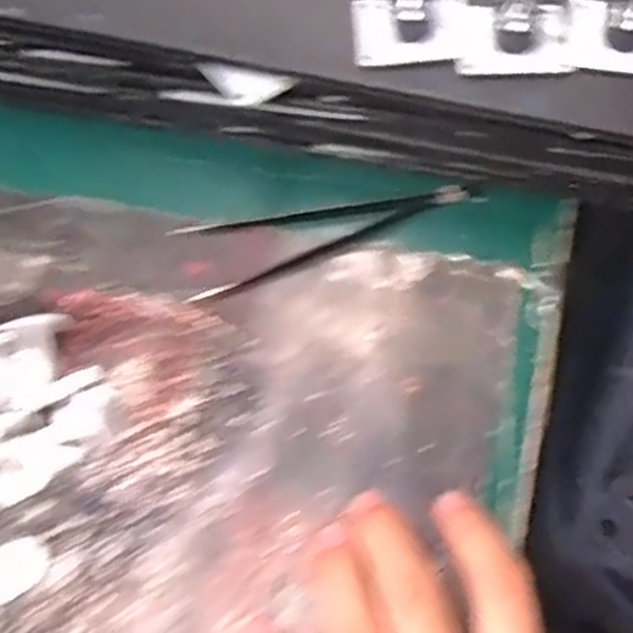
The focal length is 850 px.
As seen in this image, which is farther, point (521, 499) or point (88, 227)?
point (88, 227)

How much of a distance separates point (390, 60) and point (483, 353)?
0.129 m

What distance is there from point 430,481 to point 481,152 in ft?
0.487

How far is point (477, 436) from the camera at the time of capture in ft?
1.084

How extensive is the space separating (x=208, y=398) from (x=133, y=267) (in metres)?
0.075

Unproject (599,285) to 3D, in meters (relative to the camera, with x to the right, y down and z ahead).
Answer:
(0.289, -0.032, 0.840)

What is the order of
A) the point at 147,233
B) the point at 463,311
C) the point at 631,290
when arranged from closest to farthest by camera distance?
the point at 463,311 → the point at 147,233 → the point at 631,290

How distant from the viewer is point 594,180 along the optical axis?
36.7 cm

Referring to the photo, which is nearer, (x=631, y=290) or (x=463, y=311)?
(x=463, y=311)

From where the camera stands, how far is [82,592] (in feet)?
1.068

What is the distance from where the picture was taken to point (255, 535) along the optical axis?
0.329m

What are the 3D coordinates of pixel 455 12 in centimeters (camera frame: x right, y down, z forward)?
(6.2, -13.5, 36.9)

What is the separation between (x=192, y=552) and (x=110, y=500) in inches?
1.52

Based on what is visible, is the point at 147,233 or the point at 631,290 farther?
the point at 631,290

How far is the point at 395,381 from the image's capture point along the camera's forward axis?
34.7 centimetres

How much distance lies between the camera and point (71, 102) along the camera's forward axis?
17.56 inches

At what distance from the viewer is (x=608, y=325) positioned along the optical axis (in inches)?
33.39

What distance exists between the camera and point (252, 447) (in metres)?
0.346

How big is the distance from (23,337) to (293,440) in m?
0.121

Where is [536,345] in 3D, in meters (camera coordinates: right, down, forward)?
(0.092, 0.012, 0.348)

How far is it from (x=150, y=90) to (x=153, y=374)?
0.136m

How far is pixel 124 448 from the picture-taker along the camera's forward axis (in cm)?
35.0

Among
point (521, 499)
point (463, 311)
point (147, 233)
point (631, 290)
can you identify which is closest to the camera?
point (521, 499)
